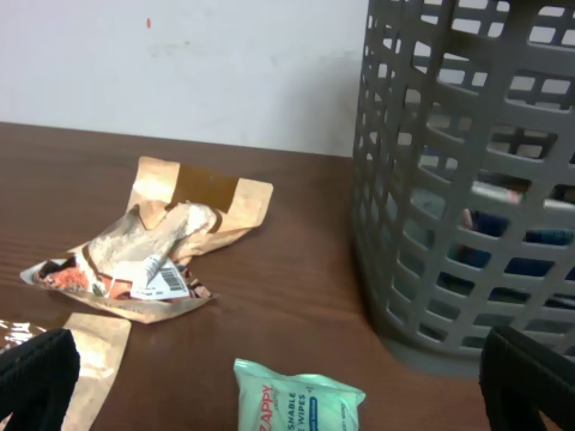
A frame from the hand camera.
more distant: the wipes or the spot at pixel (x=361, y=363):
the spot at pixel (x=361, y=363)
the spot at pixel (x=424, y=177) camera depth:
8 in
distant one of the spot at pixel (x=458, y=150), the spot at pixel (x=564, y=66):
the spot at pixel (x=458, y=150)
